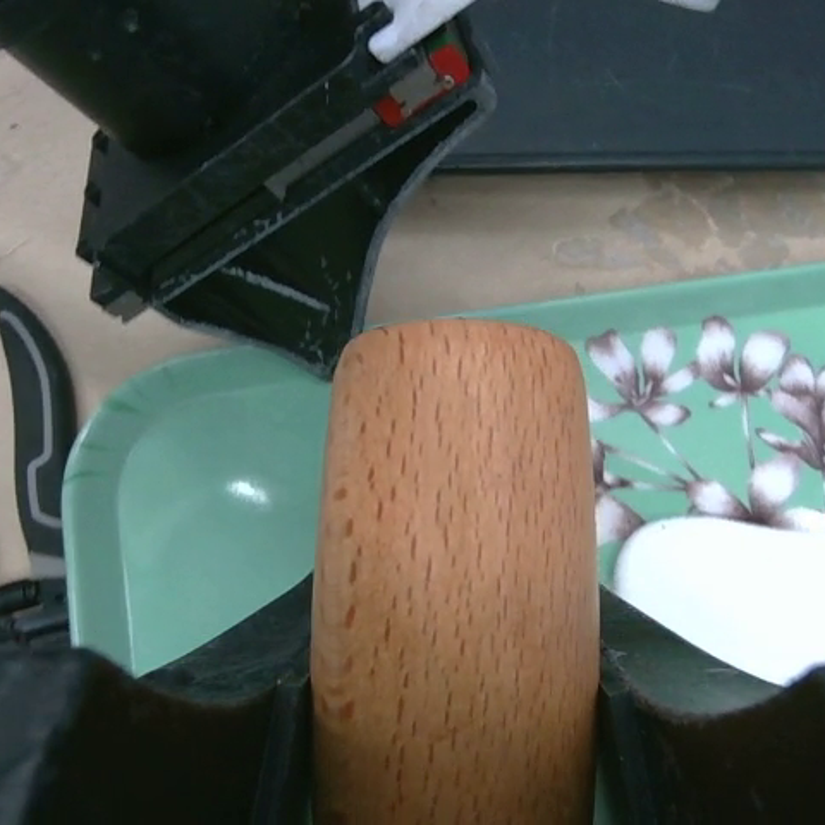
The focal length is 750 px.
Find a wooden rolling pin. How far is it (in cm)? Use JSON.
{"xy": [454, 626], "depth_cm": 8.0}
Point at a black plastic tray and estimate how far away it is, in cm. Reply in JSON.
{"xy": [769, 85], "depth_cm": 30.2}
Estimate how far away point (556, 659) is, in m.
0.08
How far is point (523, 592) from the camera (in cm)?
8.3
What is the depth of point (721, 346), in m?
0.27
